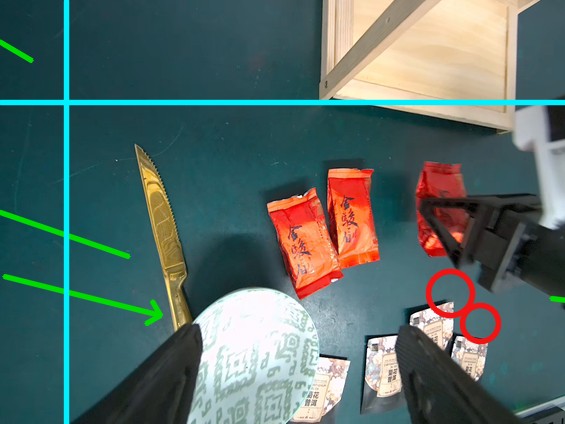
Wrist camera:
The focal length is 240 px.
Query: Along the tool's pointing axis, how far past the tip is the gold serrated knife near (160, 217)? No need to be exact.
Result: approx. 13 cm
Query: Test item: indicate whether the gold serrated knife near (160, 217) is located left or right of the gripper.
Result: left
